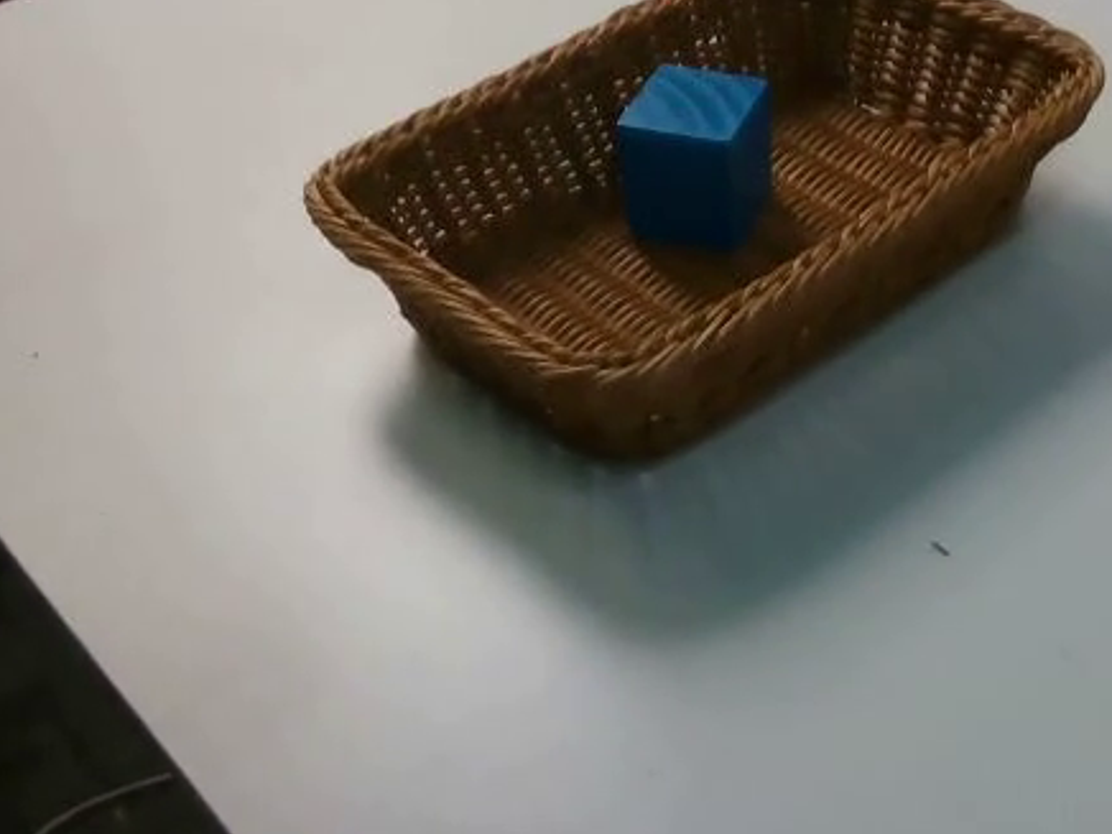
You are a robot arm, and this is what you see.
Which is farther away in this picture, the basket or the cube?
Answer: cube
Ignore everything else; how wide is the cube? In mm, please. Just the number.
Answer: 65
